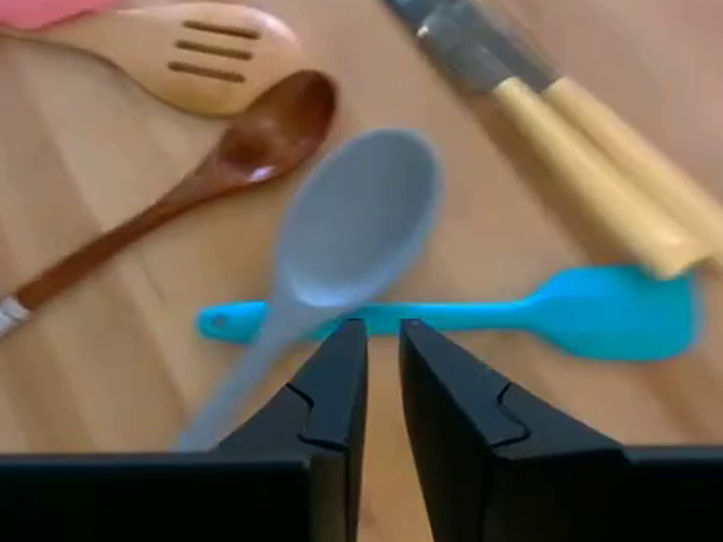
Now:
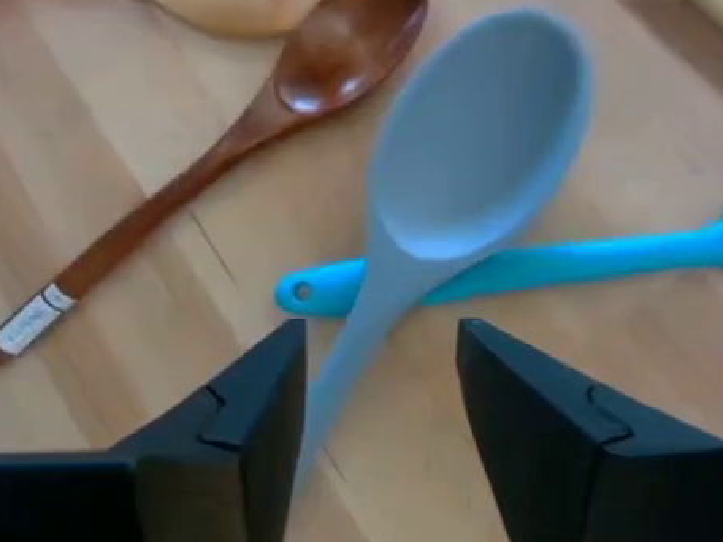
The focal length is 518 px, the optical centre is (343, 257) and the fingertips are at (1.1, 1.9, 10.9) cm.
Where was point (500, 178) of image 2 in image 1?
[371, 248]
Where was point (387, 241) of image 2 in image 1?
[288, 288]
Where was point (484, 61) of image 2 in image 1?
[371, 162]
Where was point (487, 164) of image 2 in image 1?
[365, 238]
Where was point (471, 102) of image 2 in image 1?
[358, 192]
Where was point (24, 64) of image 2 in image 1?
[8, 108]
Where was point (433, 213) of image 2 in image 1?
[324, 269]
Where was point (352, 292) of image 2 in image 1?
[253, 326]
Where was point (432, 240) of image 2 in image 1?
[321, 290]
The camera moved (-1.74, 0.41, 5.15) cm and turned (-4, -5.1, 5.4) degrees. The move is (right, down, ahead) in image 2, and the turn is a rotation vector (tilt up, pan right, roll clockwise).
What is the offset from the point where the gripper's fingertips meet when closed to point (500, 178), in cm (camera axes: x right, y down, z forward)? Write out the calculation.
Same point in image 1: (371, 248)
Lens distortion: small
Without the rotation = (371, 248) rotated by (4, 5.1, -5.4) degrees = (415, 207)
Parallax in x = 415 - 500 = -85 px
Pixels from centre = 415 - 343 = 72 px
Depth = (focal length × move right - pixels from centre × move ahead) / parallax = (518 × (-1.74) - 72 × 5.15) / (-85) = (-901.32 - 370.8) / (-85) = -1272.12 / (-85) = 15.0 cm
Right of the camera = (x - centre x) × depth / focal length = (500 - 343) × 15.0 / 518 = 4.5 cm
Down from the camera = (y - centre y) × depth / focal length = (178 - 257) × 15.0 / 518 = -2.3 cm
Offset = (right, down, depth) - fingertips = (4.5, -2.3, 15.0) - (1.1, 1.9, 10.9) = (3.4, -4.2, 4.1) cm
Between the fingers? no
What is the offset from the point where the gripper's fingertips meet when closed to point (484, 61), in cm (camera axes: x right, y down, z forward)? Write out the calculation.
Same point in image 1: (371, 162)
Lens distortion: small
Without the rotation = (371, 162) rotated by (4, 5.1, -5.4) degrees = (407, 119)
Parallax in x = 407 - 484 = -77 px
Pixels from centre = 407 - 343 = 64 px
Depth = (focal length × move right - pixels from centre × move ahead) / parallax = (518 × (-1.74) - 64 × 5.15) / (-77) = (-901.32 - 329.6) / (-77) = -1230.92 / (-77) = 16.0 cm
Right of the camera = (x - centre x) × depth / focal length = (484 - 343) × 16.0 / 518 = 4.4 cm
Down from the camera = (y - centre y) × depth / focal length = (61 - 257) × 16.0 / 518 = -6.1 cm
Offset = (right, down, depth) - fingertips = (4.4, -6.1, 16.0) - (1.1, 1.9, 10.9) = (3.3, -8.0, 5.1) cm
Between the fingers? no
